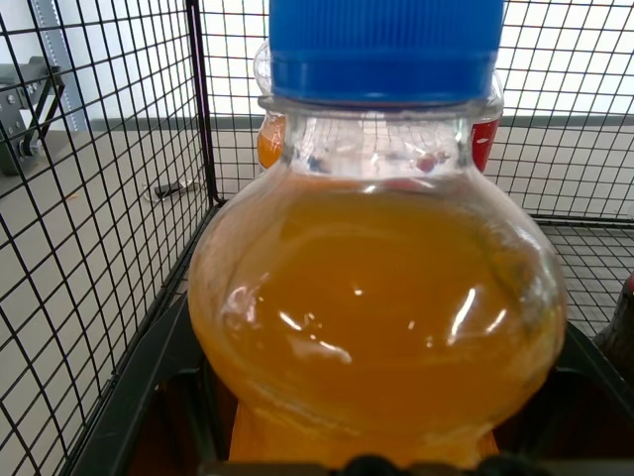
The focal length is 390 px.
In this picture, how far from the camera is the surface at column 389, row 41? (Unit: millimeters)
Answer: 60 millimeters
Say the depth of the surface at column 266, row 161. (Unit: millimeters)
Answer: 232 millimeters
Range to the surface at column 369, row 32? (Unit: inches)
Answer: 2.4 inches
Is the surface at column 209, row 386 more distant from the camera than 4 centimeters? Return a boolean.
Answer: true
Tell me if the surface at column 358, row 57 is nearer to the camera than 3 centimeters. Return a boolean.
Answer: false
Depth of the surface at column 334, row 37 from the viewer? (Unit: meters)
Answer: 0.062 meters
